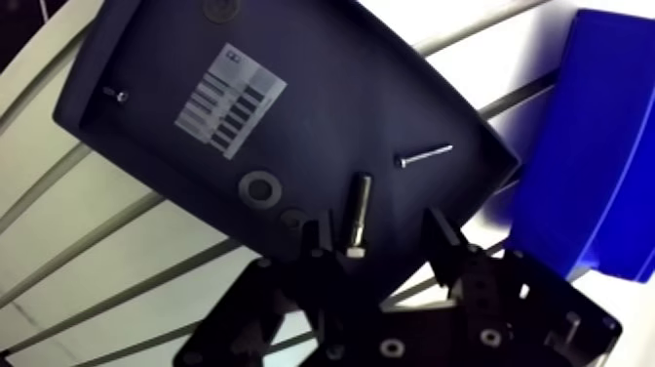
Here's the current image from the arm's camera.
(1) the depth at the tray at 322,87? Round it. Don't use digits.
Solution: eighteen centimetres
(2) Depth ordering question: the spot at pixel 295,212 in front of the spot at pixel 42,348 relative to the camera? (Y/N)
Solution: Y
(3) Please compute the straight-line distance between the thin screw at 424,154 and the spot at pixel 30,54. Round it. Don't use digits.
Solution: twenty-three centimetres
